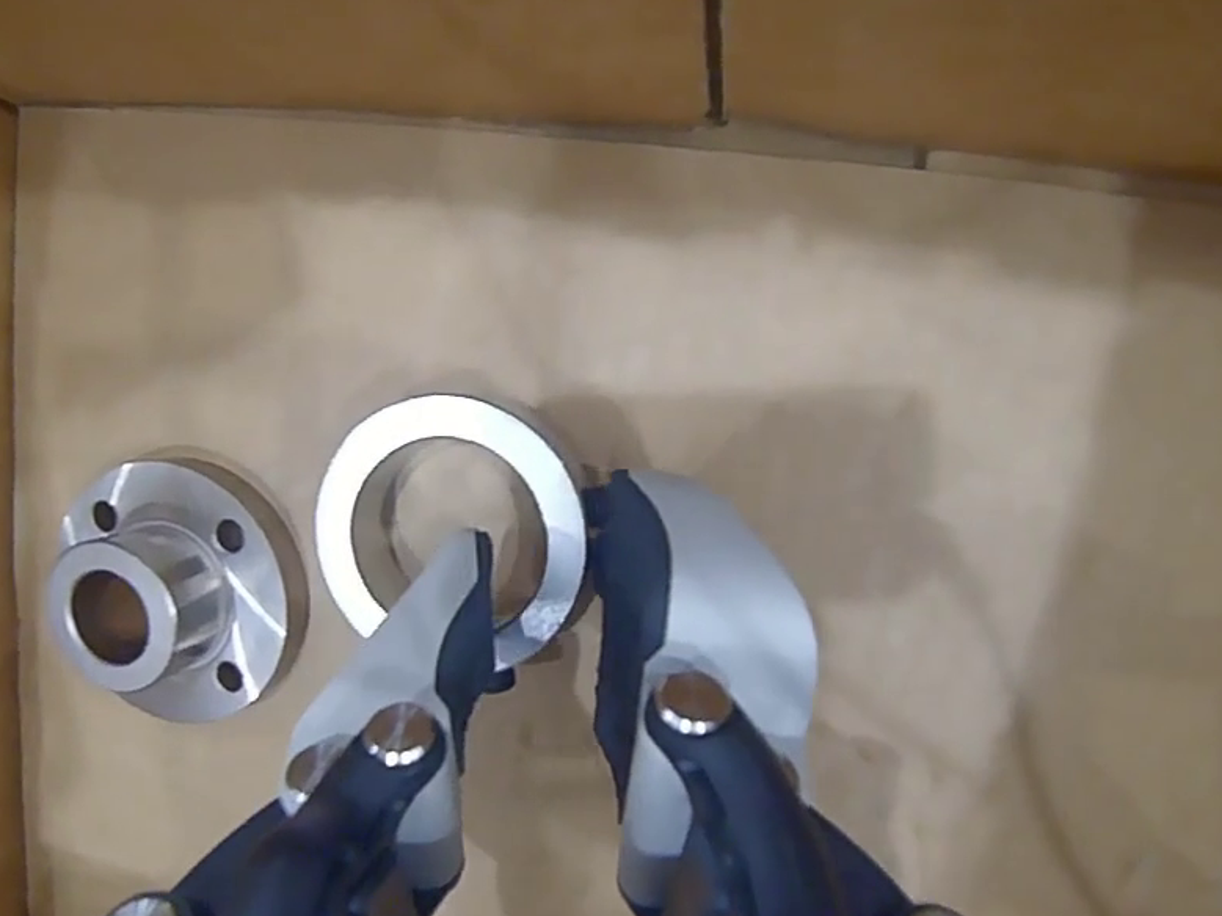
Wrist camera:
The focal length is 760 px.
Q: I need the width of the flanged hub. Use m.
A: roughly 0.056m
Q: Please give distance of the cardboard box located at column 995, row 449 from the flanged hub located at column 179, row 581. Use m.
A: roughly 0.145m
Q: For this photo, is the flanged hub or the cardboard box closer to the camera?
A: the cardboard box
